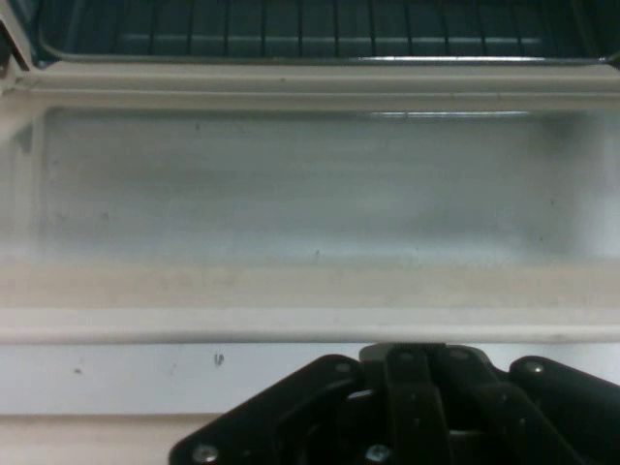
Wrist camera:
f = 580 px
Q1. What distance separates the spot at <214, 294> from the camera? A rough figure will do. Use a full sentence.
A1. The spot at <214, 294> has a depth from the camera of 340 millimetres.

Q2. Where along the depth axis is the pale handle at <194, 373>, counting from the camera? A rough figure will do. Use a full sentence.
A2. From the viewpoint of this photo, the pale handle at <194, 373> is 317 millimetres away.

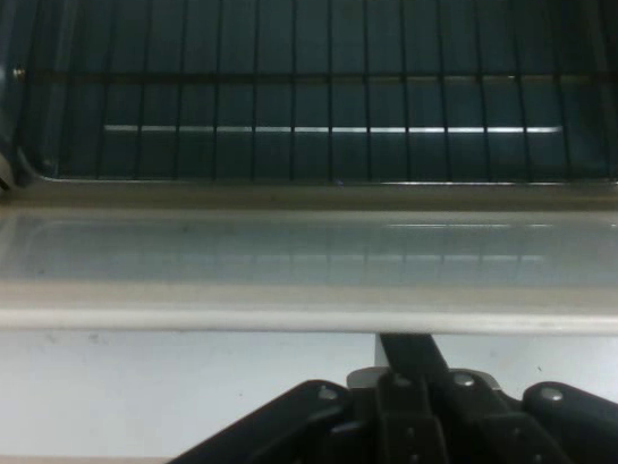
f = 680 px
Q3. What distance separates the spot at <453, 129> from the camera? A rough figure will do. Use a full sentence.
A3. The spot at <453, 129> has a depth from the camera of 449 millimetres.

Q4. Where along the depth axis is the spot at <508, 346>, counting from the camera? A rough figure will do. Use a full sentence.
A4. From the viewpoint of this photo, the spot at <508, 346> is 421 millimetres away.

